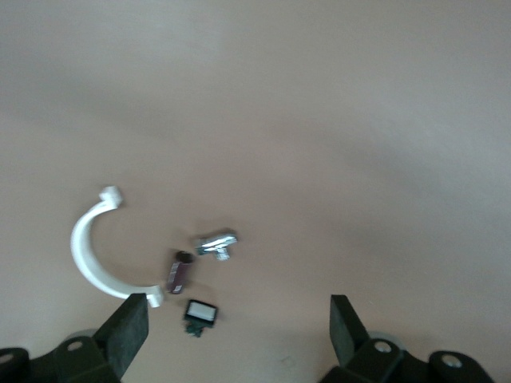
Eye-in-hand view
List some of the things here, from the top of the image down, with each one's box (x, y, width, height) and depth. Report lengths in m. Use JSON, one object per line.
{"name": "white curved plastic part", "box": [71, 186, 93, 121], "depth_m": 0.463}
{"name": "silver metal connector", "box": [195, 229, 43, 31], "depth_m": 0.447}
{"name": "dark cylindrical capacitor", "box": [166, 251, 27, 43], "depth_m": 0.458}

